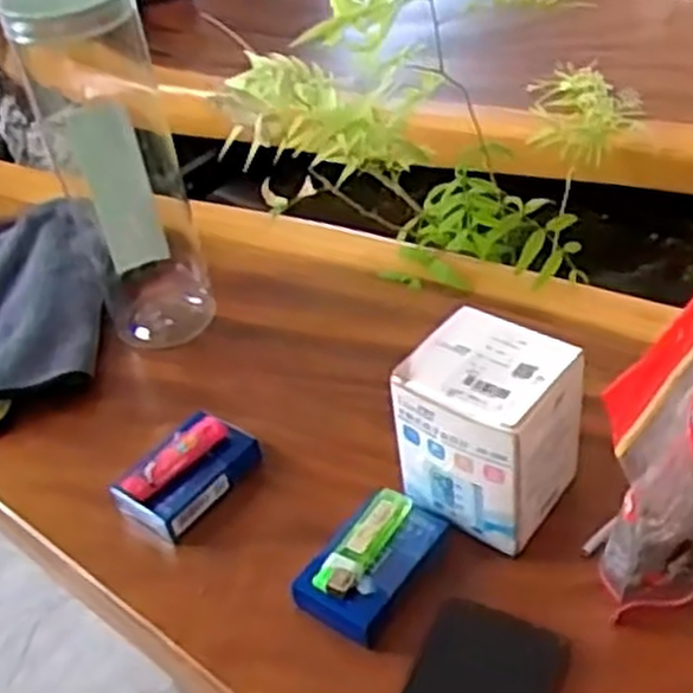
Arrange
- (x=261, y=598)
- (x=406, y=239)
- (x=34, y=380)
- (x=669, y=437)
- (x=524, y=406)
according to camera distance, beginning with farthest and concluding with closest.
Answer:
(x=406, y=239)
(x=34, y=380)
(x=261, y=598)
(x=524, y=406)
(x=669, y=437)

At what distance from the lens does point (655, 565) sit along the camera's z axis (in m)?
0.500

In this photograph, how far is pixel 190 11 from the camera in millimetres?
1367

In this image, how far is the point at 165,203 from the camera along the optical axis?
76.0 centimetres

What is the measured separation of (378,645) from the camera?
1.764 feet

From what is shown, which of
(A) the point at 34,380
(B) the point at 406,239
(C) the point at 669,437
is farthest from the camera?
(B) the point at 406,239

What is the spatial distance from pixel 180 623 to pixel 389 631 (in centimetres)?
12.5

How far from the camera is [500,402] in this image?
0.524m

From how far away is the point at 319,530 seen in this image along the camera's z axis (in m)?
0.620

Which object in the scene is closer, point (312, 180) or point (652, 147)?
point (312, 180)

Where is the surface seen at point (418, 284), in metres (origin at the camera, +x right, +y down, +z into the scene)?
(0.062, -0.053, 0.796)

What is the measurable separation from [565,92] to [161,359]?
473 mm

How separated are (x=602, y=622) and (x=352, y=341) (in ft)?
1.147

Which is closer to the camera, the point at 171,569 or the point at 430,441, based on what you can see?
the point at 430,441

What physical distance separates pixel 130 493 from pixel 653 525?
0.336m

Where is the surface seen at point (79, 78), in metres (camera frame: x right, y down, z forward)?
(-0.310, -0.312, 1.102)

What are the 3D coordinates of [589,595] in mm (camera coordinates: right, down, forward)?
(145, 149, 553)

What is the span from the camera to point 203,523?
24.95 inches

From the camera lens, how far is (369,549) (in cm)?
56.0

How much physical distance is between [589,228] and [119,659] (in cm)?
100.6

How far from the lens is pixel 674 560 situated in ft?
1.656

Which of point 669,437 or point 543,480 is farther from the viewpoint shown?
point 543,480

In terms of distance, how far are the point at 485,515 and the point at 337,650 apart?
0.390 feet
